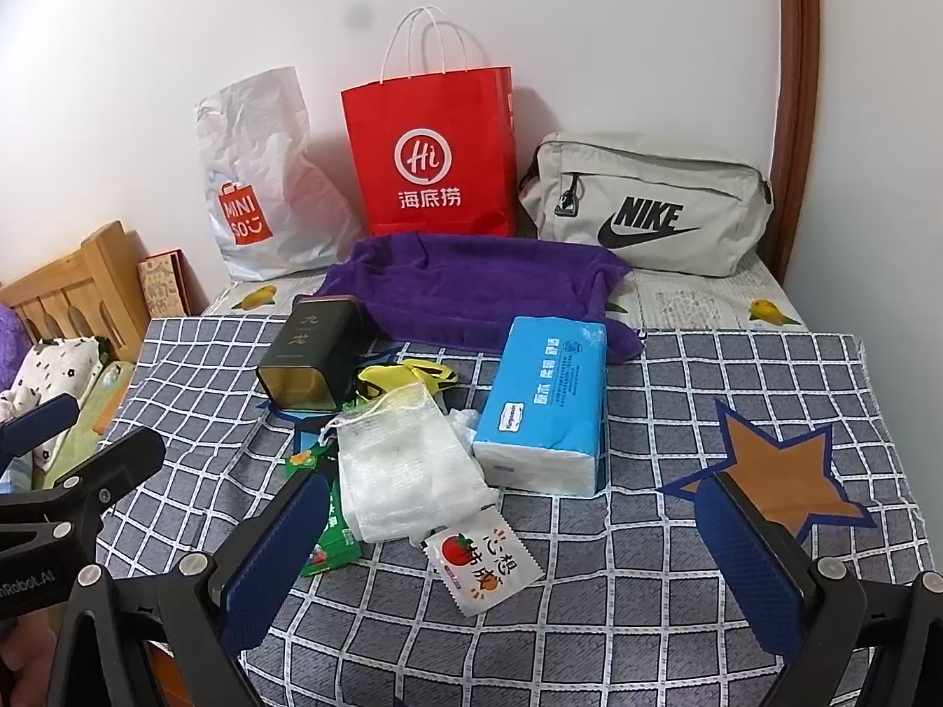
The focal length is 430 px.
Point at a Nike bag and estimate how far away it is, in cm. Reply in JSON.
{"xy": [664, 206], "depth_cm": 53.7}
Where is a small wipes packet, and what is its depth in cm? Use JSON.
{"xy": [477, 556], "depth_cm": 26.9}
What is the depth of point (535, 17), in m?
0.52
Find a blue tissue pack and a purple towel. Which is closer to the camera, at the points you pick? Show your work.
Blue tissue pack: pixel (540, 423), depth ≈ 30.4 cm
Purple towel: pixel (427, 288), depth ≈ 56.0 cm
Comparison: 30.4 < 56.0
Answer: blue tissue pack
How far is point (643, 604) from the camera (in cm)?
23.5
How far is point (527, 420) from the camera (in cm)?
30.7
